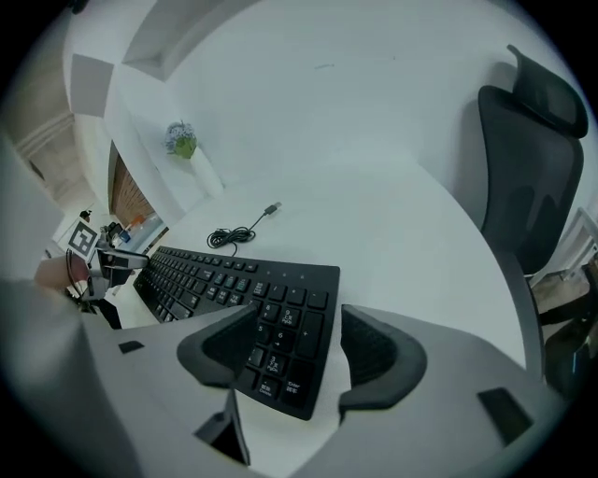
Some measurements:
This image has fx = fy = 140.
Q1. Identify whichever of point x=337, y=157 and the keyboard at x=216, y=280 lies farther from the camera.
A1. Looks like point x=337, y=157.

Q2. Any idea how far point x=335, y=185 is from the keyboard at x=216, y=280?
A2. About 28.1 centimeters apart.

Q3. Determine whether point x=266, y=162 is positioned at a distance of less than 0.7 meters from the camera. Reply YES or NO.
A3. YES

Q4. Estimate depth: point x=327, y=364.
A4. It's roughly 8.9 centimeters from the lens.

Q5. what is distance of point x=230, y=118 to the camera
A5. The camera is 36.0 centimeters from point x=230, y=118.

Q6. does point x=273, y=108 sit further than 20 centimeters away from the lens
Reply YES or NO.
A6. YES

